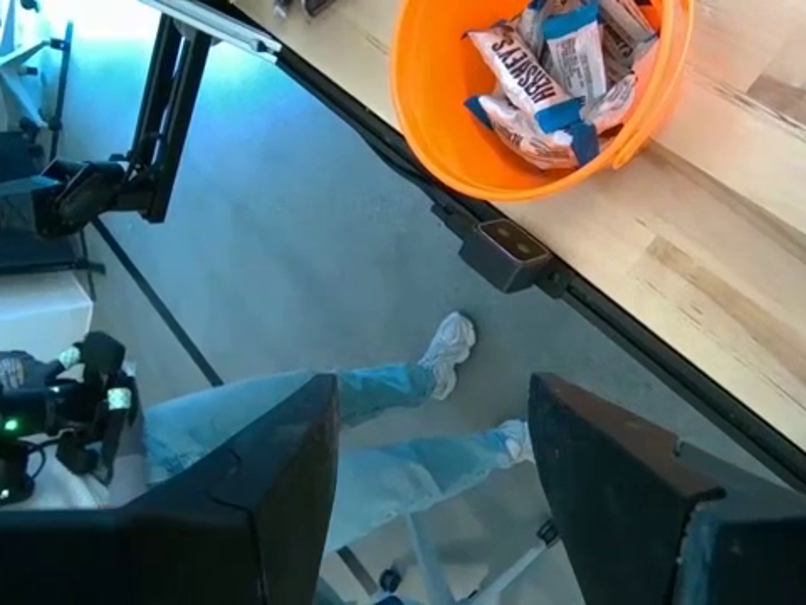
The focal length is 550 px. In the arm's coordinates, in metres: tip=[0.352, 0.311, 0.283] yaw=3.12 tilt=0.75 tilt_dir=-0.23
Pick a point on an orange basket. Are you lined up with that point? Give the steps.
Orange basket: at (440, 74)
Spot straight below the gripper: (739, 255)
Gap right in the image ~ -0.153 m
Gap up in the image ~ 0.105 m
Image right, in the arm's axes = (cos(yaw), sin(yaw)) = (cos(3.12), sin(3.12)) = (-1.000, 0.022)
Image up, in the arm's axes = (-sin(yaw), cos(yaw)) = (-0.022, -1.000)
Move = gap right * image right + gap up * image up = -0.153 * (-1.000, 0.022) + 0.105 * (-0.022, -1.000) = (0.151, -0.108) m
Goal = tip + move = (0.352, 0.311) + (0.151, -0.108) = (0.503, 0.203) m
Length of the move = sqrt(0.151**2 + (-0.108)**2) = 0.186 m
Lined up (within 0.02 m)? 0.186 >= 0.02, so no
